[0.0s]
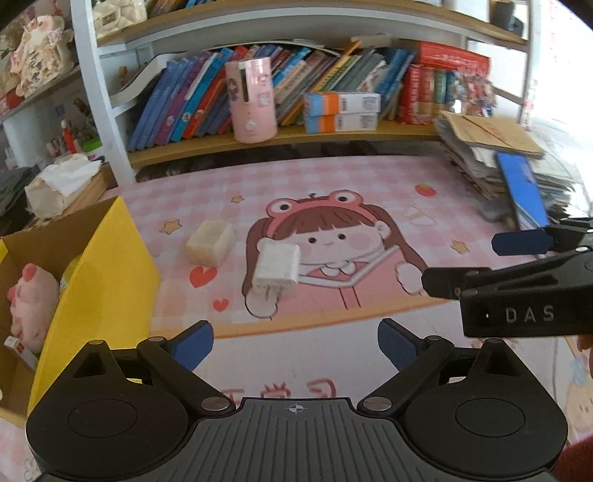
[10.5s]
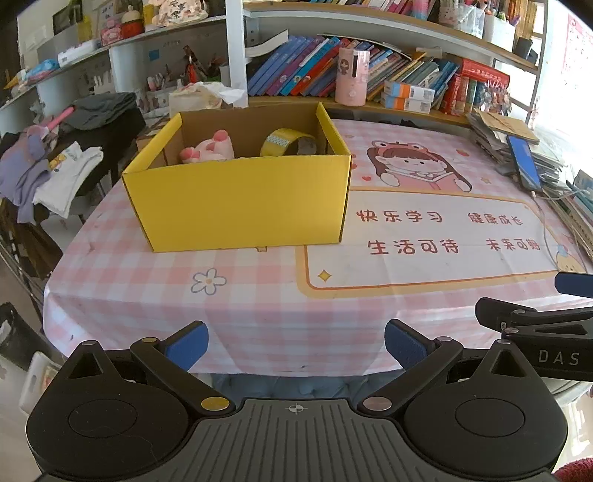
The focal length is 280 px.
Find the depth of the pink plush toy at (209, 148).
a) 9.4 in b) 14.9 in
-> b) 14.9 in
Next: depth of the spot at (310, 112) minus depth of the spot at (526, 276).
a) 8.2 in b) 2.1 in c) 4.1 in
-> c) 4.1 in
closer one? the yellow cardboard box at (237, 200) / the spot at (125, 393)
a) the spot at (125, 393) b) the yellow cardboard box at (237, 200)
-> a) the spot at (125, 393)
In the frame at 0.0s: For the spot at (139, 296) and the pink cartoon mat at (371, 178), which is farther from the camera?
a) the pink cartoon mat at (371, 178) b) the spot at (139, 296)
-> a) the pink cartoon mat at (371, 178)
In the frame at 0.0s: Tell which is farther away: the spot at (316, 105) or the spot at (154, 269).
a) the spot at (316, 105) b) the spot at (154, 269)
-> a) the spot at (316, 105)
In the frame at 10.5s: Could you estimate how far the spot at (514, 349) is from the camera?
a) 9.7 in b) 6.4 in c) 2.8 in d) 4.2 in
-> c) 2.8 in
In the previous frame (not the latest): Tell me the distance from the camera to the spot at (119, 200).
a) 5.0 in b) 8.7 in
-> b) 8.7 in
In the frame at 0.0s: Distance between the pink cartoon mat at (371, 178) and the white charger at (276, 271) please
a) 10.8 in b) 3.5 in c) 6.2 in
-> a) 10.8 in
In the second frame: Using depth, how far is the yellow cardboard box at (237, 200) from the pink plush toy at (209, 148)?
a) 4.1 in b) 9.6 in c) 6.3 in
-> c) 6.3 in
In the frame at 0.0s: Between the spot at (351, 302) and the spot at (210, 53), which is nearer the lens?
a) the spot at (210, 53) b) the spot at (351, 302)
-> b) the spot at (351, 302)
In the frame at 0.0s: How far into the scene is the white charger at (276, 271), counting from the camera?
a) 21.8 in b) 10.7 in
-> b) 10.7 in
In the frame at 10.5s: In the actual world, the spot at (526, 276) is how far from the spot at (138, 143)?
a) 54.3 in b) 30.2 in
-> b) 30.2 in
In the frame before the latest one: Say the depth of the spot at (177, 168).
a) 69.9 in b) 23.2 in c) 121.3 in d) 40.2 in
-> b) 23.2 in
